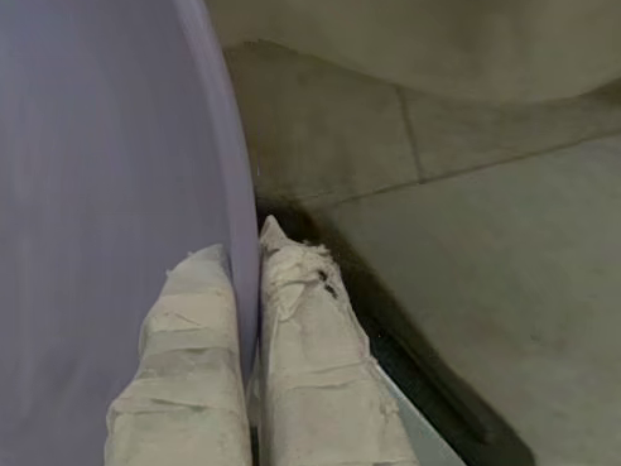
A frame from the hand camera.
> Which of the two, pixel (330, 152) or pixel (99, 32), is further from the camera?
pixel (330, 152)
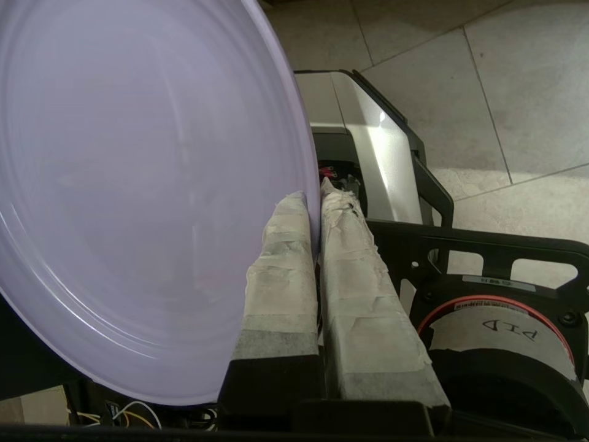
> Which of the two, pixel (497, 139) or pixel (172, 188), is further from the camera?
pixel (497, 139)
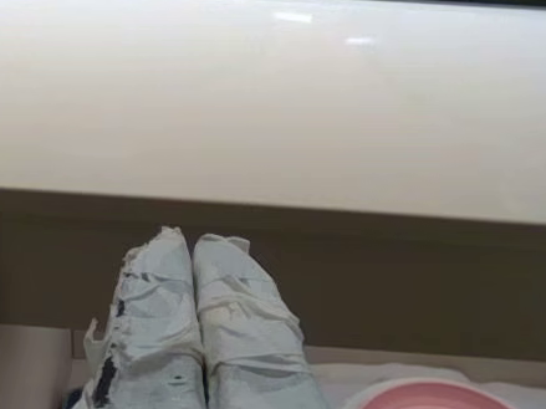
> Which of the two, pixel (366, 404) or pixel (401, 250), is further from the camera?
pixel (366, 404)
